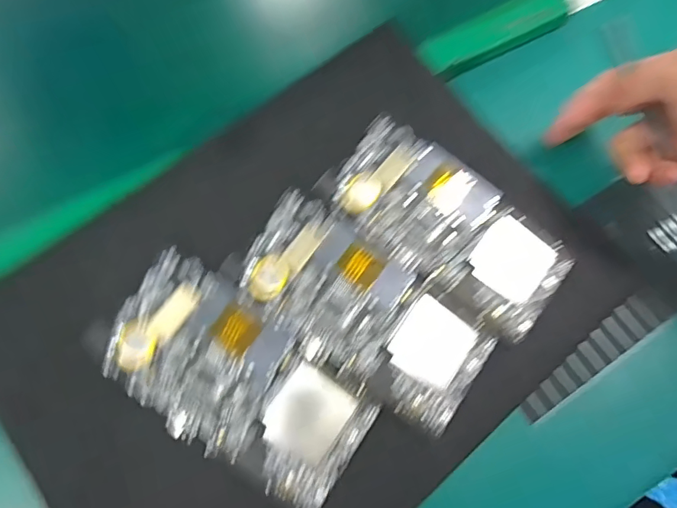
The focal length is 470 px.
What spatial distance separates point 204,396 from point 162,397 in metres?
0.023

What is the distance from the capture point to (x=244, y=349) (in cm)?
26.4

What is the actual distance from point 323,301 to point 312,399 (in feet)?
0.183

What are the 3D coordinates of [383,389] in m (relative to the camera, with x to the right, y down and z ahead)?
(0.026, 0.077, 0.267)

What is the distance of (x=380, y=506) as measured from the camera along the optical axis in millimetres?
253

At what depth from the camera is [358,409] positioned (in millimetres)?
262

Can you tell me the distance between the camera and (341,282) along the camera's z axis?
0.921ft

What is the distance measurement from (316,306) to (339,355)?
0.032 m

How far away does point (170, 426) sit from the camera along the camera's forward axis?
25.2 centimetres

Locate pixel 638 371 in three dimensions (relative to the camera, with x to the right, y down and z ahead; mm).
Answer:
(188, 73, 293)

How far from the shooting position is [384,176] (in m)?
0.302

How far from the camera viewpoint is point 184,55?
1360 mm

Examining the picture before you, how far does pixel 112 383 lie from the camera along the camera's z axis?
256 mm

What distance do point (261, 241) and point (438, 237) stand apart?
4.33 inches

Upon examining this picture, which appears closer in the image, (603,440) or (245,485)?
(245,485)

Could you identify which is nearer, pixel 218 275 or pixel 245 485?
pixel 245 485

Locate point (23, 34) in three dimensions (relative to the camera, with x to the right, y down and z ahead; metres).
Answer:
(-0.874, -0.609, 1.300)

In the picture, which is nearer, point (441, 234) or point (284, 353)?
point (284, 353)

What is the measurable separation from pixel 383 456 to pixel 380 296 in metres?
0.089

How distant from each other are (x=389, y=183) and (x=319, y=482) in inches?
7.04

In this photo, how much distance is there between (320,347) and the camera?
270 mm
